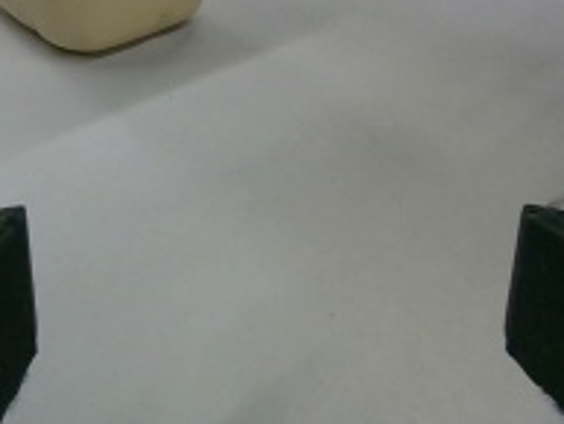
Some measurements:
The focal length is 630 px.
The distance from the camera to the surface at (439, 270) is 21.0 cm.
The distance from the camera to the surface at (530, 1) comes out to 39.6 cm.
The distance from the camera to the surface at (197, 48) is 27.9 cm.
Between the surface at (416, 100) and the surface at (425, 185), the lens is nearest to the surface at (425, 185).
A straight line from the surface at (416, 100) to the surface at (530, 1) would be 16.5 cm long.
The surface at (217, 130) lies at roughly 23.8 cm from the camera.
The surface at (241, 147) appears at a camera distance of 23.4 cm.
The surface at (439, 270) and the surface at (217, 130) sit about 9.4 cm from each other.
